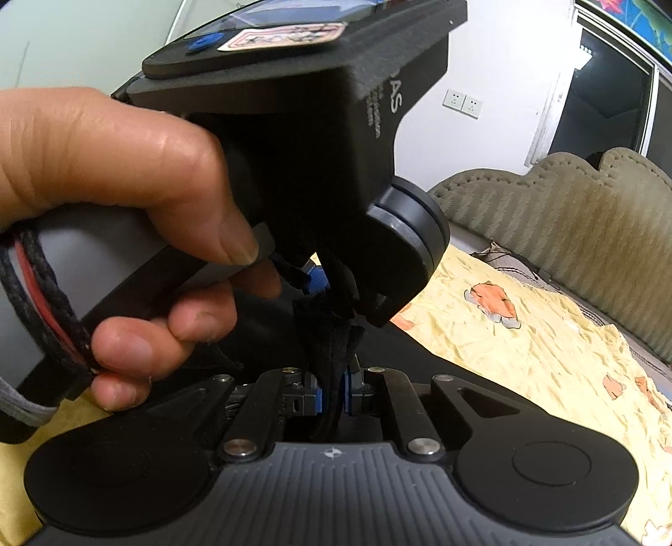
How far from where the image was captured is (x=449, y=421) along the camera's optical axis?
0.230 feet

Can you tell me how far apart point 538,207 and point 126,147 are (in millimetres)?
1470

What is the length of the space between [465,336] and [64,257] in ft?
1.01

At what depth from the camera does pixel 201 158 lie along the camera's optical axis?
6.1 cm

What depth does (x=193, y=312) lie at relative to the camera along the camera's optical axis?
8.9 centimetres

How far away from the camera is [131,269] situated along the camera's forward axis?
0.239 ft

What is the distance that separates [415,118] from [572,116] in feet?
2.66

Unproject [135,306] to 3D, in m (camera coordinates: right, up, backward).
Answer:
(-0.057, -0.007, -0.078)

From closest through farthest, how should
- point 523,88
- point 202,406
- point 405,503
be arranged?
point 405,503 < point 202,406 < point 523,88

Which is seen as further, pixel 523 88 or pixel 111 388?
pixel 523 88

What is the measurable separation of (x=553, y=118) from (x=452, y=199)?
2.222 ft

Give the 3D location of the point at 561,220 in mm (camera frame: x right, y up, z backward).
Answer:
(1013, 278, -1107)

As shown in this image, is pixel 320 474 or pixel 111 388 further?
pixel 111 388

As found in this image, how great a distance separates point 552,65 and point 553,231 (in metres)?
0.83

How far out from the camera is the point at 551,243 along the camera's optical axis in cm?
115.7

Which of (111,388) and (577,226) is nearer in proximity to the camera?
(111,388)

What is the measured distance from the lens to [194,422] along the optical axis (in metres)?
0.06

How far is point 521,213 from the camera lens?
1.18 metres

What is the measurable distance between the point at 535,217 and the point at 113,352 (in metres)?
1.48

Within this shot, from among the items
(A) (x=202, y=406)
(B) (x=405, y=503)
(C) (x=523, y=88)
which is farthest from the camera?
(C) (x=523, y=88)

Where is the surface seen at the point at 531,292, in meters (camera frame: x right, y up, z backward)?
(0.443, -0.020, -0.605)

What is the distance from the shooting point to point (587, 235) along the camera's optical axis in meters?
1.07

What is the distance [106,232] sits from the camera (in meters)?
0.07
